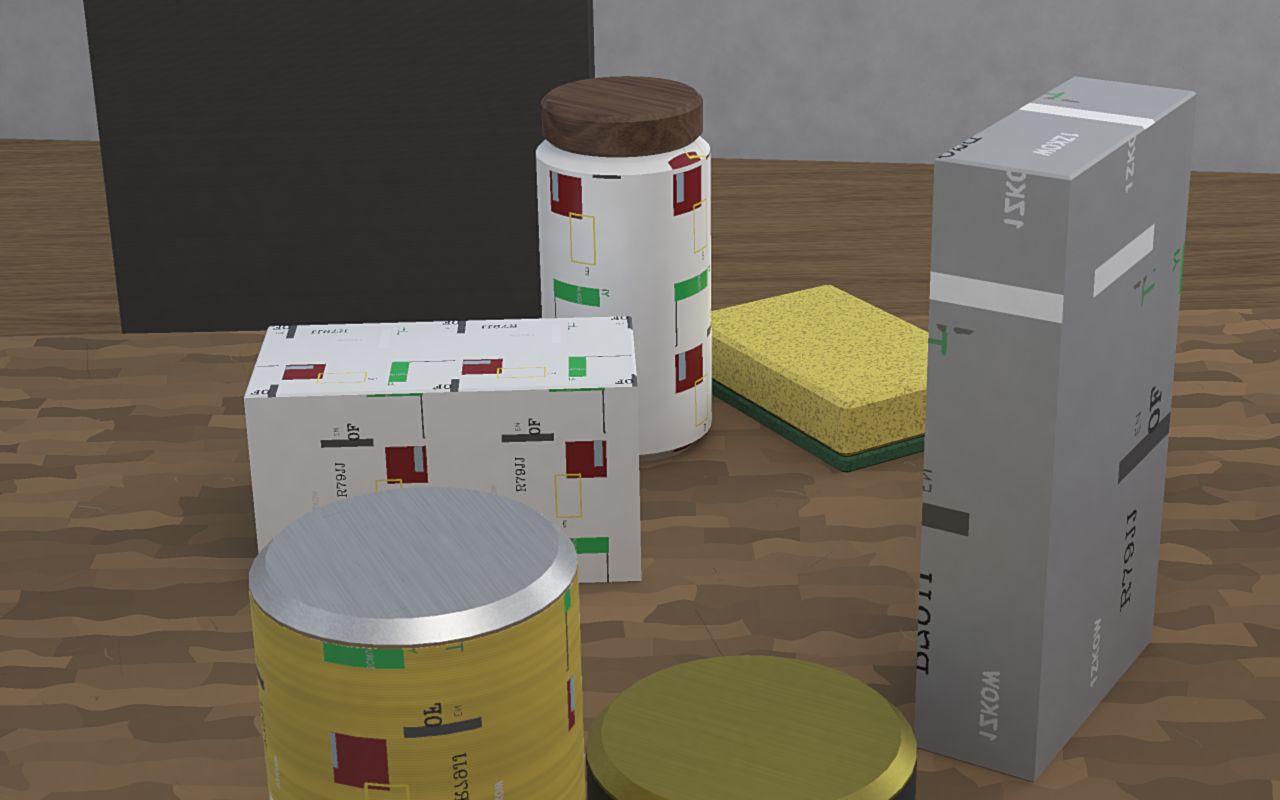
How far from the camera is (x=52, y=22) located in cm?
417.9

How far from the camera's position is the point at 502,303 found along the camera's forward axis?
212.2 centimetres

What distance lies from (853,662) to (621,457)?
0.099m

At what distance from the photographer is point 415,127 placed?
2.053m

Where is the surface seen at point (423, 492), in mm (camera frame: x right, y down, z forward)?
(-52, 22, 521)

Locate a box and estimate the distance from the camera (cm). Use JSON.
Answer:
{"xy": [1047, 415], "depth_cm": 55.8}

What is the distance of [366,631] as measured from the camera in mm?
462

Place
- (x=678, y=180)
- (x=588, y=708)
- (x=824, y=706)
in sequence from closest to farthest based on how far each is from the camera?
(x=824, y=706)
(x=588, y=708)
(x=678, y=180)

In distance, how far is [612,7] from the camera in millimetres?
3997

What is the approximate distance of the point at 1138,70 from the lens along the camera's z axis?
3.892 m

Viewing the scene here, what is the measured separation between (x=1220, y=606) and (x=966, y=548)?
0.146 m

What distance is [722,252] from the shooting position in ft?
11.737

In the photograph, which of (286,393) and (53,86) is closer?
(286,393)

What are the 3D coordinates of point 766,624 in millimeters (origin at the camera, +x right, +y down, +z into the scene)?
(40, 70, 686)

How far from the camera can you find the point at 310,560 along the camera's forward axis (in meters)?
0.489

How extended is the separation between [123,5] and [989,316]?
1589mm

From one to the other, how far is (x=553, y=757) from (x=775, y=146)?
3.612 meters

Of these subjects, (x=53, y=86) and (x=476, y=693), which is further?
(x=53, y=86)

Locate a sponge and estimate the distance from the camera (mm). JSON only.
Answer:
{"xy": [825, 374], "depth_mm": 804}
